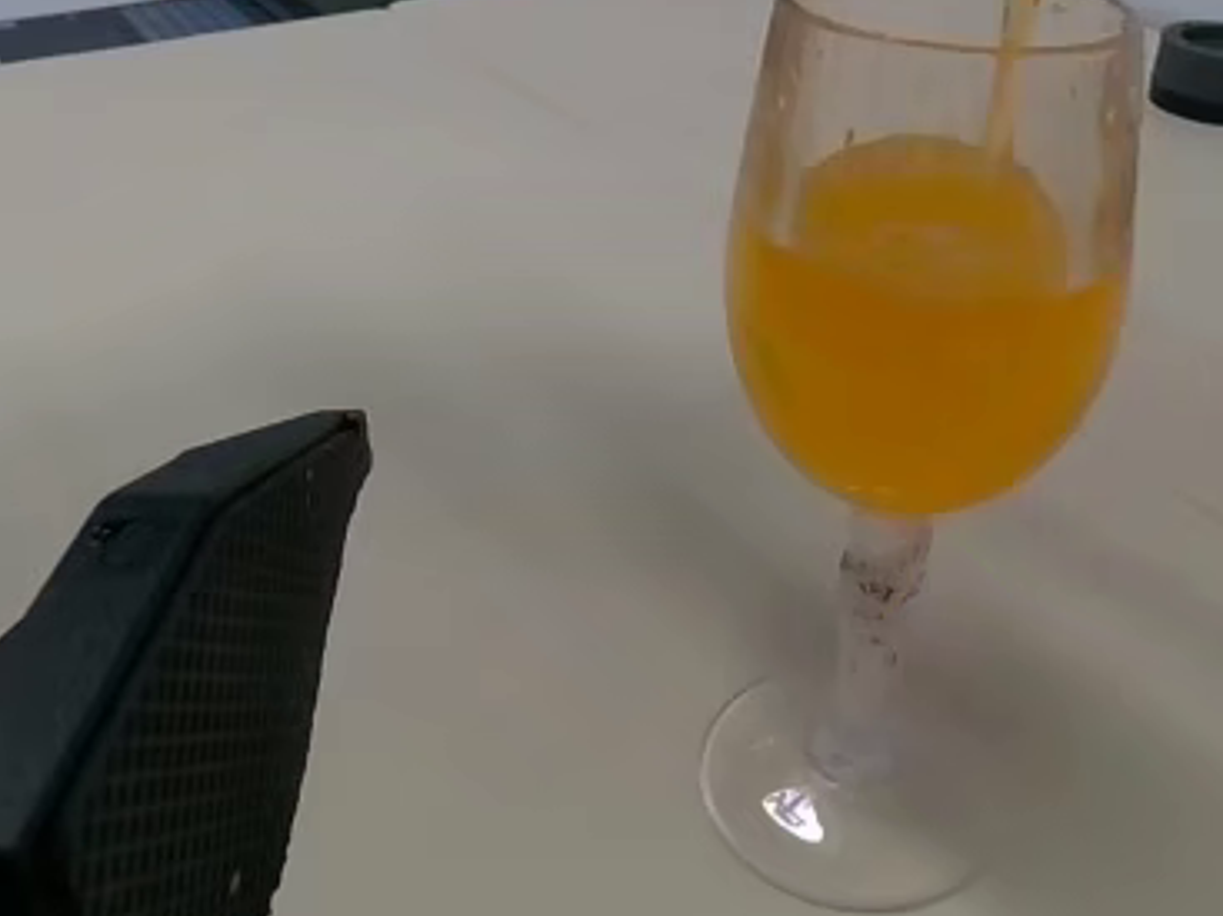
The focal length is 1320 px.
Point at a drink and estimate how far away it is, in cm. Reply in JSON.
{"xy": [918, 344], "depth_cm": 21.3}
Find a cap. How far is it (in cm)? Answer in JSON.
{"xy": [1214, 74], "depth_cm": 65.4}
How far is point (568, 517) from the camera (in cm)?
37.1
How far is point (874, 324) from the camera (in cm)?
21.4
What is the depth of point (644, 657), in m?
0.324
